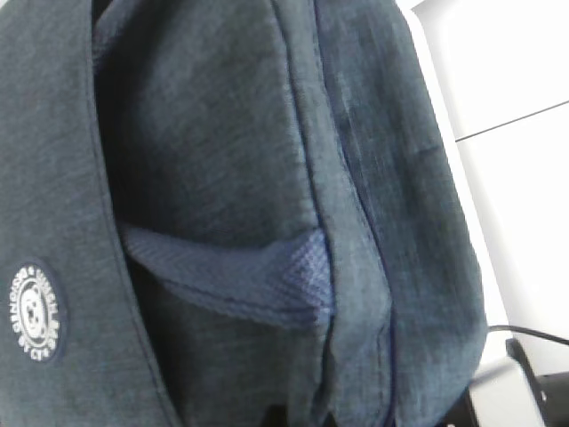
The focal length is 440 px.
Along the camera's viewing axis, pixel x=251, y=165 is 11 cm out.
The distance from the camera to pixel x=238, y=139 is 11 cm.
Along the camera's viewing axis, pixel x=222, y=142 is 11 cm out.
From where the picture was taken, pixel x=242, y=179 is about 11 cm away.
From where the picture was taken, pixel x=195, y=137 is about 11 cm away.
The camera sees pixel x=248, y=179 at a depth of 11 cm.
